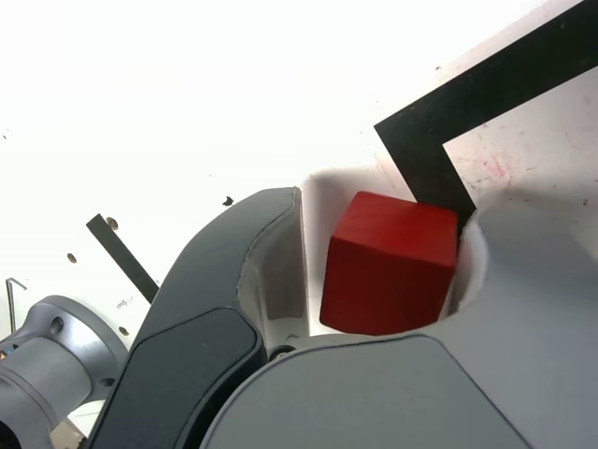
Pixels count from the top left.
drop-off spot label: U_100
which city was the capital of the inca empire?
cusco, in what's now peru, was the inca capital.

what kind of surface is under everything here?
it's a white surface with some dark specks and marks on it.

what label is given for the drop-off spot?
U_100

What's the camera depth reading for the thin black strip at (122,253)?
about 23.3 centimeters

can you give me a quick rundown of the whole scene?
a grey gripper reaches in from the bottom with a red cube between its fingers. below it is a white, slightly dirty surface with black strips on it. a silvery round metal part shows at the lower left.

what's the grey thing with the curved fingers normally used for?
gripping and picking things up

